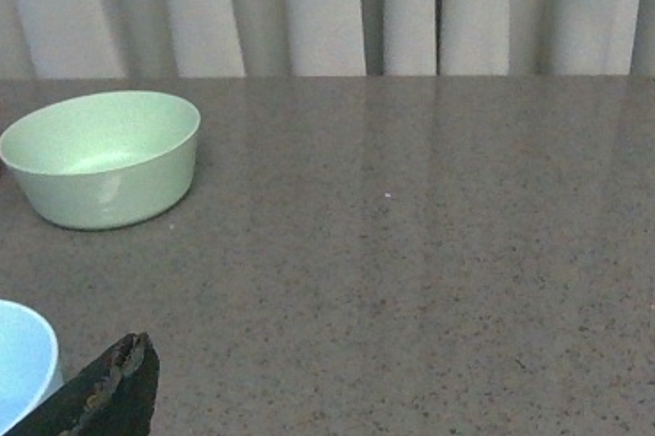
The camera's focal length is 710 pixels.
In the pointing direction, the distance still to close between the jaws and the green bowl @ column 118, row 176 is 10.2 inches.
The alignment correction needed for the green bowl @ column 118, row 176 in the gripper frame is 5.6 inches to the left and 4.6 inches down.
